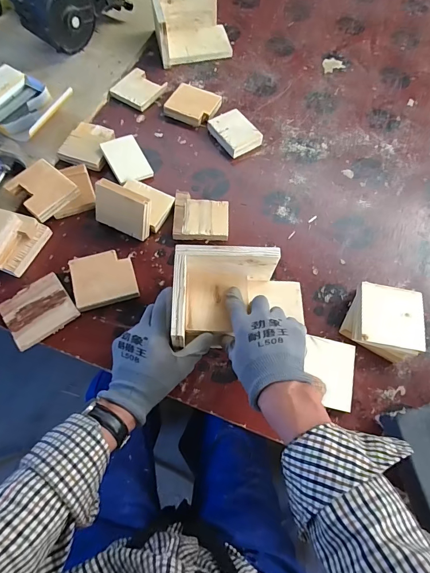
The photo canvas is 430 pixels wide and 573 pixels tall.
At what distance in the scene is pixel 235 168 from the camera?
2.144 ft

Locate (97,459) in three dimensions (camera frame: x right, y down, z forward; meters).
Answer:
(-0.121, 0.178, 0.364)

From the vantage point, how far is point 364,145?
0.681 meters

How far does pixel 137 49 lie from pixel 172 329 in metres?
0.671

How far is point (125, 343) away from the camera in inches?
17.79

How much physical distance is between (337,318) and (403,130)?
0.430 m

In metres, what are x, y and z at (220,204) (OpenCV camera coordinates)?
(0.009, -0.138, 0.594)

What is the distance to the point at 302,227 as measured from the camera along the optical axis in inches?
23.66

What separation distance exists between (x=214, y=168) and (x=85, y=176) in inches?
9.05

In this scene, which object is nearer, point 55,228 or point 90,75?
point 55,228

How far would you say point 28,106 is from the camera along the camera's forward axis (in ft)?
2.176

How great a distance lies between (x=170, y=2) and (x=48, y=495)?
2.914 ft

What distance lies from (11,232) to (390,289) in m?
0.566

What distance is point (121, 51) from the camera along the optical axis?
75.6cm

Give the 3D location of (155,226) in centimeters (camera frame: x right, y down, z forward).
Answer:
(-9.8, -9.8, 57.6)

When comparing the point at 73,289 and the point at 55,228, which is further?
the point at 55,228

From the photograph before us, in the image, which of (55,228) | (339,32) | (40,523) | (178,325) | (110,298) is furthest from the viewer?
(339,32)

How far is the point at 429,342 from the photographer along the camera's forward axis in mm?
532

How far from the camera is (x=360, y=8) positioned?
2.722 feet

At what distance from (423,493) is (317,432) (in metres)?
0.201

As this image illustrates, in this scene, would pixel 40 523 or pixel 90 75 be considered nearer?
pixel 40 523

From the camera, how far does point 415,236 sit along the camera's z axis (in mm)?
601

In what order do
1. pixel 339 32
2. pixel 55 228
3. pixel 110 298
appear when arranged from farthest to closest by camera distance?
pixel 339 32 > pixel 55 228 > pixel 110 298
